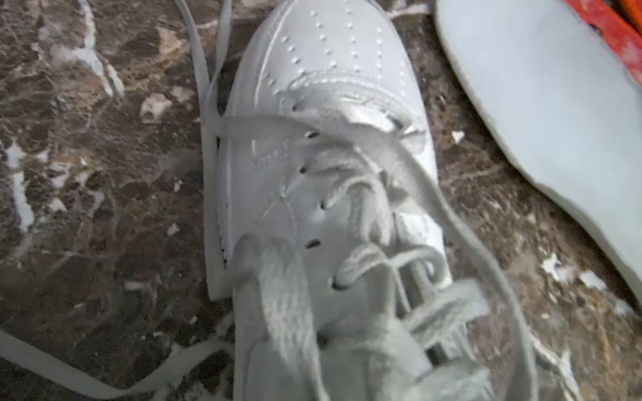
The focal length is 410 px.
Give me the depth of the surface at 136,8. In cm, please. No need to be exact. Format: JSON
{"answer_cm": 21}
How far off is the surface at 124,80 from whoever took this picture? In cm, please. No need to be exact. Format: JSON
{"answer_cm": 19}
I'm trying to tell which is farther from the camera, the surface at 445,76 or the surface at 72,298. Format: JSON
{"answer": "surface at 445,76"}
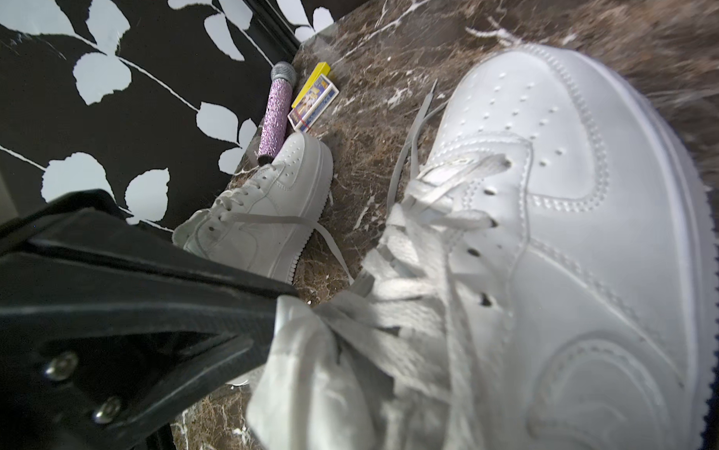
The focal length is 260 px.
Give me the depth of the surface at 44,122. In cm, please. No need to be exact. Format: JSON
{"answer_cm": 41}
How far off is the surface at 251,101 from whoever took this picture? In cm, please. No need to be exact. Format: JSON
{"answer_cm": 63}
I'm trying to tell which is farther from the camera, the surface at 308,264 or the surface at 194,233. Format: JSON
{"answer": "surface at 308,264"}
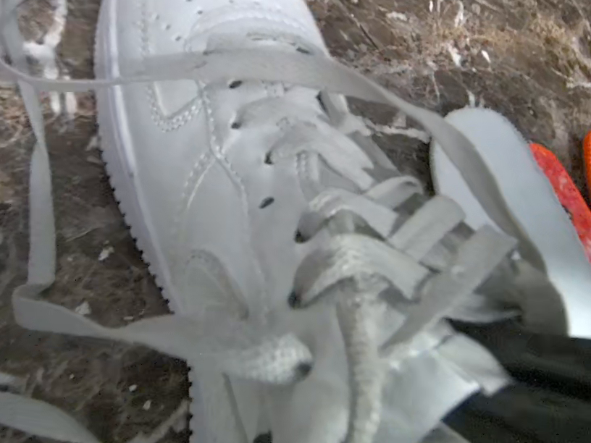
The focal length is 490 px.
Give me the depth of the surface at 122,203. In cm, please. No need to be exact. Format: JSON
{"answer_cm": 17}
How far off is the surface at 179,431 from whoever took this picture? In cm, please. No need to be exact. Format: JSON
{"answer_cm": 18}
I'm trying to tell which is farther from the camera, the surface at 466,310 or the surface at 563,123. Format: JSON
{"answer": "surface at 563,123"}
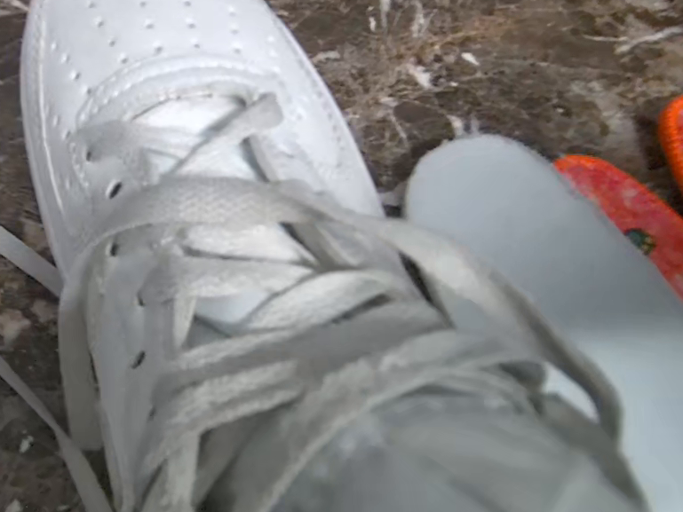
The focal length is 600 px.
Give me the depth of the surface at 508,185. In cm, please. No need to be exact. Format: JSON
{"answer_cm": 29}
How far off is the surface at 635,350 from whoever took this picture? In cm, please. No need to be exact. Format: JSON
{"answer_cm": 26}
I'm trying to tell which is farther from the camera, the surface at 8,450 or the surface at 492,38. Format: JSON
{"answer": "surface at 492,38"}
